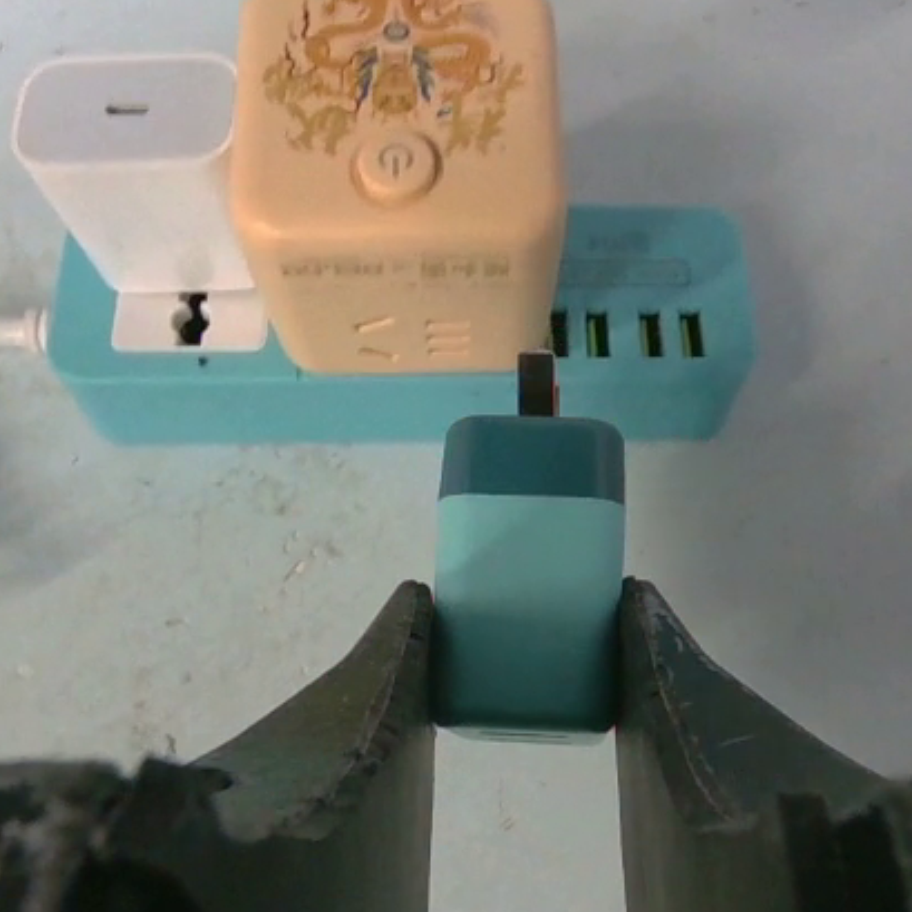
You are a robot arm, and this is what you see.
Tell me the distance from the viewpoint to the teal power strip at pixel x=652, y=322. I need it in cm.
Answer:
22.4 cm
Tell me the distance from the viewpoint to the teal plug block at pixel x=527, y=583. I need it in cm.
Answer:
12.9 cm
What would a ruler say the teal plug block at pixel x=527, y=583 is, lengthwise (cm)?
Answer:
4.4 cm
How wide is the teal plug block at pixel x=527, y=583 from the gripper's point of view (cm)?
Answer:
2.5 cm
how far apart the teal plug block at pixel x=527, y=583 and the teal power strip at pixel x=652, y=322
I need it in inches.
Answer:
4.4 in
